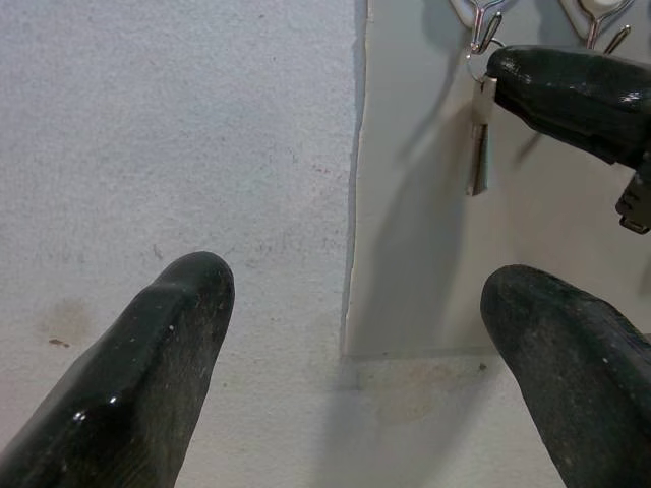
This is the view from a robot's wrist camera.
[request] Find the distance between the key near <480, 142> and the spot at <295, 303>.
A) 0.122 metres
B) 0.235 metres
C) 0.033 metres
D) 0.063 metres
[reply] A)
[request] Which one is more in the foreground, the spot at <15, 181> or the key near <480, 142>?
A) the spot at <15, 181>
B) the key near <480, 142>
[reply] A)
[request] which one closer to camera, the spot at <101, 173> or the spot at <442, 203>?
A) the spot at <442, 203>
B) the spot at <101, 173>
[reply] B)
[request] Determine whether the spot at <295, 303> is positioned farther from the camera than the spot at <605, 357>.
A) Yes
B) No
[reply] A)
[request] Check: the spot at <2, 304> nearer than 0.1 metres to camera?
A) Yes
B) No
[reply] B)
